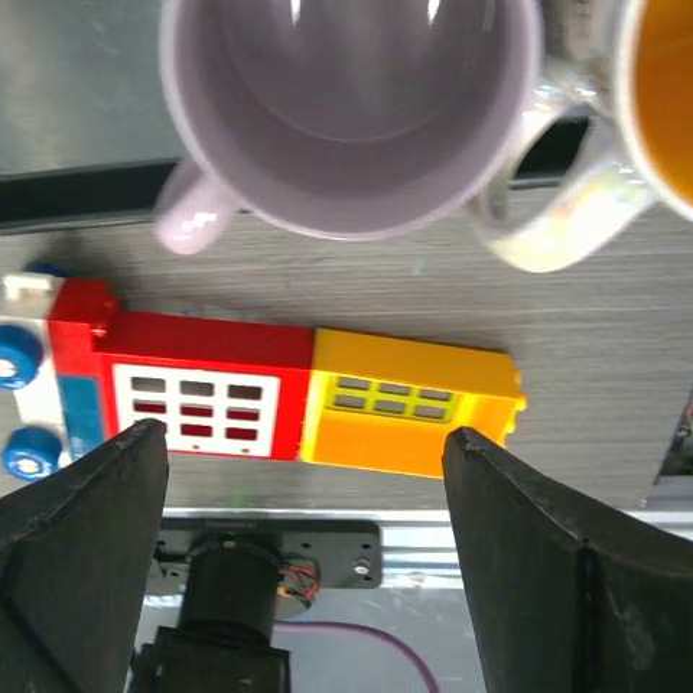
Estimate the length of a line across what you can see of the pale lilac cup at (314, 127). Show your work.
True size ≈ 8.7 cm
Edge pixels: (176, 127), (520, 127)
Size in pixels = 520 - 176 = 344 px
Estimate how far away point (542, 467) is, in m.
0.367
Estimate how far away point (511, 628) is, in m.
0.098
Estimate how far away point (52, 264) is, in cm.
29.7
